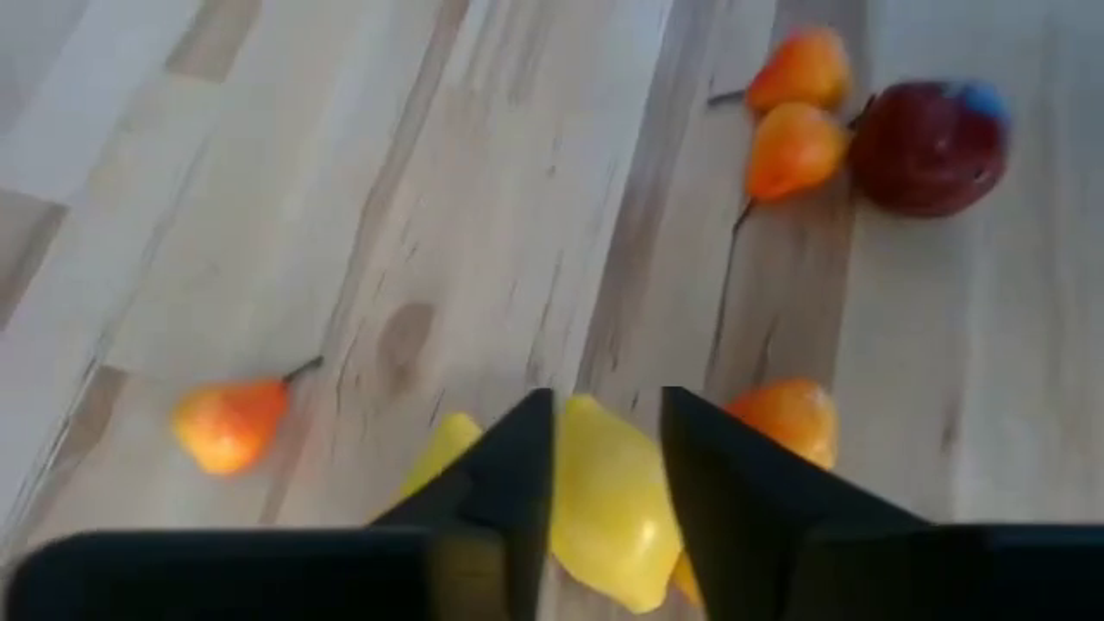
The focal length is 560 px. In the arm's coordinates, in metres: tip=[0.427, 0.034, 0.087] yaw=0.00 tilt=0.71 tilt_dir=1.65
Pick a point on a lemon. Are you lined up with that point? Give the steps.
Lemon: at (602, 501)
Where the gripper would land, going straight down: (612, 438)
Offset right in the image ≈ -0.003 m
Offset up in the image ≈ -0.017 m
Image right, in the arm's axes = (cos(yaw), sin(yaw)) = (cos(0.00), sin(0.00)) = (1.000, 0.000)
Image up, in the arm's axes = (-sin(yaw), cos(yaw)) = (0.000, 1.000)
Move = offset right * image right + offset up * image up = -0.003 * (1.000, 0.000) + (-0.017) * (0.000, 1.000) = (-0.003, -0.017) m
Target = tip + move = (0.427, 0.034) + (-0.003, -0.017) = (0.424, 0.017) m
Length of the move = sqrt((-0.003)^2 + (-0.017)^2) = 0.017 m
Lined up (within 0.02 m)? 0.017 < 0.02, so yes
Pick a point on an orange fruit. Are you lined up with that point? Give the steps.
Orange fruit: at (785, 416)
Where the gripper would land, going straight down: (612, 438)
Offset right in the image ≈ 0.054 m
Offset up in the image ≈ 0.008 m
Image right, in the arm's axes = (cos(yaw), sin(yaw)) = (cos(0.00), sin(0.00)) = (1.000, 0.000)
Image up, in the arm's axes = (-sin(yaw), cos(yaw)) = (0.000, 1.000)
Move = offset right * image right + offset up * image up = 0.054 * (1.000, 0.000) + 0.008 * (0.000, 1.000) = (0.054, 0.008) m
Target = tip + move = (0.427, 0.034) + (0.054, 0.008) = (0.481, 0.042) m
Length of the move = sqrt(0.054^2 + 0.008^2) = 0.055 m
Lined up (within 0.02 m)? 0.055 >= 0.02, so no
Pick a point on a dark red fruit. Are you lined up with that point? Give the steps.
Dark red fruit: at (927, 147)
Where the gripper would land, going straight down: (612, 438)
Offset right in the image ≈ 0.104 m
Offset up in the image ≈ 0.091 m
Image right, in the arm's axes = (cos(yaw), sin(yaw)) = (cos(0.00), sin(0.00)) = (1.000, 0.000)
Image up, in the arm's axes = (-sin(yaw), cos(yaw)) = (0.000, 1.000)
Move = offset right * image right + offset up * image up = 0.104 * (1.000, 0.000) + 0.091 * (0.000, 1.000) = (0.104, 0.091) m
Target = tip + move = (0.427, 0.034) + (0.104, 0.091) = (0.531, 0.125) m
Length of the move = sqrt(0.104^2 + 0.091^2) = 0.138 m
Lined up (within 0.02 m)? 0.138 >= 0.02, so no
